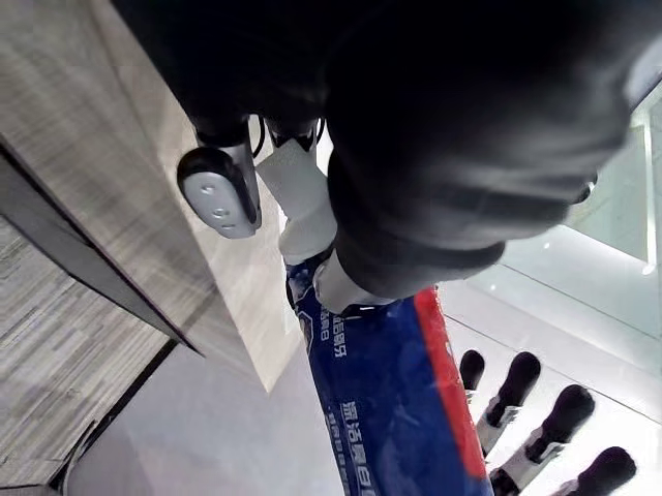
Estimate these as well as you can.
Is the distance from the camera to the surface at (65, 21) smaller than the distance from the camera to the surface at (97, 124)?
yes
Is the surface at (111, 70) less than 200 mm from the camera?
yes
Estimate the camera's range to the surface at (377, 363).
approximately 86 mm
